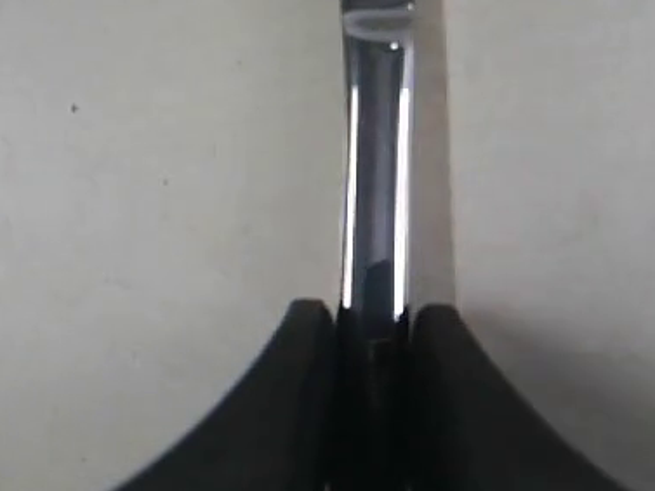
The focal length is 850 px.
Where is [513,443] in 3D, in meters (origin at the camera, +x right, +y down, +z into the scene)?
(0.018, 0.018, 0.083)

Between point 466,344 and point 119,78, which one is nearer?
point 466,344

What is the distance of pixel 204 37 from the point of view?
166mm

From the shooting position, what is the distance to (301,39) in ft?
0.497

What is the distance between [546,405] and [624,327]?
1.6cm

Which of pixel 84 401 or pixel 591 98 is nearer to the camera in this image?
pixel 591 98

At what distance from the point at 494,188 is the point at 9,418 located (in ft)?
0.435

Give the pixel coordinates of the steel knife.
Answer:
(374,101)

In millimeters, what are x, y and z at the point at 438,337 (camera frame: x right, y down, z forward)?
(14, 11, 107)

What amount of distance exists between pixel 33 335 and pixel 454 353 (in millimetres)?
127

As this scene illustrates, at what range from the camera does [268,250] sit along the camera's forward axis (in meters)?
0.157

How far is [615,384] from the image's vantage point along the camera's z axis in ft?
0.390

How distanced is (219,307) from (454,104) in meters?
0.061

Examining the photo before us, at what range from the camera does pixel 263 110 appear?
0.515 ft

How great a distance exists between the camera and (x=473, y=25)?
0.426 feet

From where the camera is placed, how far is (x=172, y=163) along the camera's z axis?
17.2cm

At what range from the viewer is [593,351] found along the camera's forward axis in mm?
121
